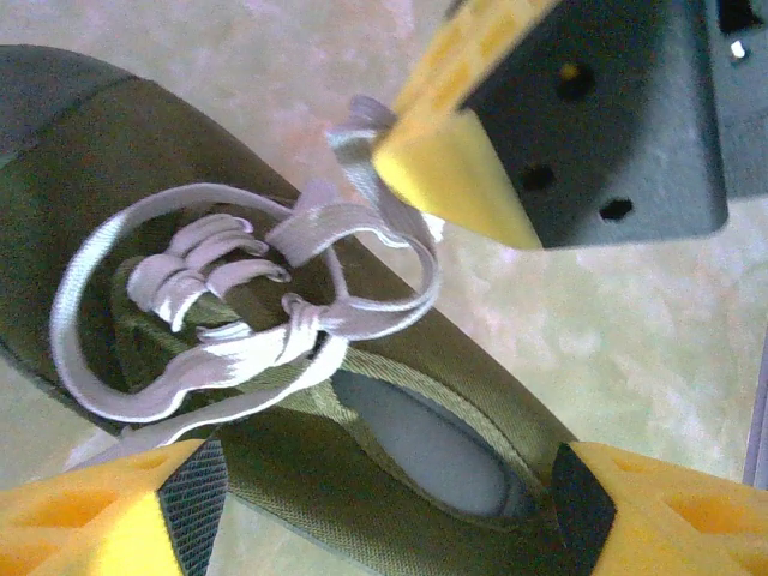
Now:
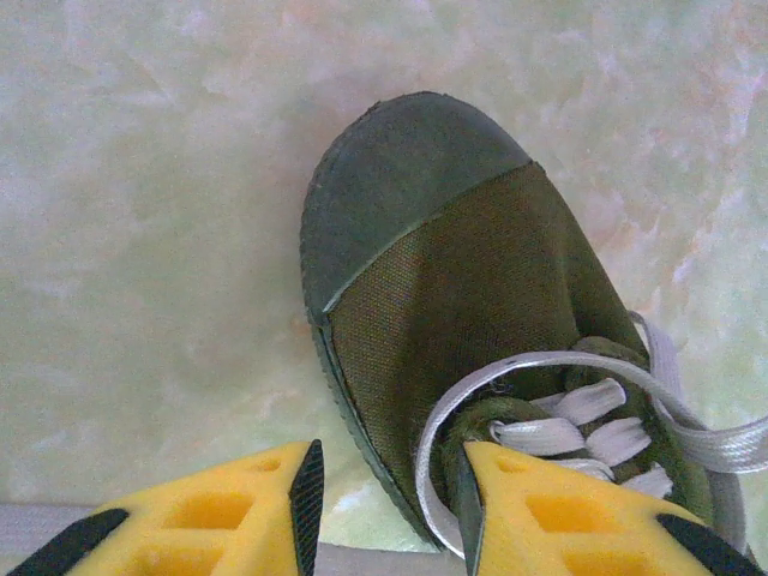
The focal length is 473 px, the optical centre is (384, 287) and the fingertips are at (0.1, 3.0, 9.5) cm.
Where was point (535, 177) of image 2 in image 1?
[137, 86]
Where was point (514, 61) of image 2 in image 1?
[153, 20]
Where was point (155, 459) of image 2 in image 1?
out of view
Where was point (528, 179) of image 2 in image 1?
[129, 89]
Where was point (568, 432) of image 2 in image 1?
[165, 262]
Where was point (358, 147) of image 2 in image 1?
out of view
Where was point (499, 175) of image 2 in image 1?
[95, 92]
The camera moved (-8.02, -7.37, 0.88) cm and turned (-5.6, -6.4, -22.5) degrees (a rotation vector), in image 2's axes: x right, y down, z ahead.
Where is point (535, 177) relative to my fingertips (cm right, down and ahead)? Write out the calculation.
Same point in image 1: (137, 86)
Lens distortion: small
Corrected for the turn = (137, 86) rotated by (5.6, 6.4, 22.5) degrees = (292, -32)
Parallax in x = 292 - 535 = -243 px
Pixels from centre = 292 - 384 = -92 px
Depth = (focal length * move right - pixels from centre * move ahead) / parallax = (473 * (-8.02) - (-92) * 0.88) / (-243) = (-3793.46 - (-80.96)) / (-243) = -3712.5 / (-243) = 15.3 cm
Right of the camera = (x - centre x) * depth / focal length = (535 - 384) * 15.3 / 473 = 4.9 cm
Down from the camera = (y - centre y) * depth / focal length = (177 - 287) * 15.3 / 473 = -3.6 cm
Offset = (right, down, depth) - fingertips = (4.9, -3.6, 15.3) - (0.1, 3.0, 9.5) = (4.8, -6.6, 5.8) cm
Would the fingertips close on that exact spot? no
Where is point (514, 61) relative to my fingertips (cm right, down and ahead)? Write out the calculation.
Same point in image 1: (153, 20)
Lens distortion: small
Corrected for the turn = (153, 20) rotated by (5.6, 6.4, 22.5) degrees = (331, -95)
Parallax in x = 331 - 514 = -183 px
Pixels from centre = 331 - 384 = -53 px
Depth = (focal length * move right - pixels from centre * move ahead) / parallax = (473 * (-8.02) - (-53) * 0.88) / (-183) = (-3793.46 - (-46.64)) / (-183) = -3746.82 / (-183) = 20.5 cm
Right of the camera = (x - centre x) * depth / focal length = (514 - 384) * 20.5 / 473 = 5.6 cm
Down from the camera = (y - centre y) * depth / focal length = (61 - 287) * 20.5 / 473 = -9.8 cm
Offset = (right, down, depth) - fingertips = (5.6, -9.8, 20.5) - (0.1, 3.0, 9.5) = (5.5, -12.8, 11.0) cm
Would the fingertips close on that exact spot? no
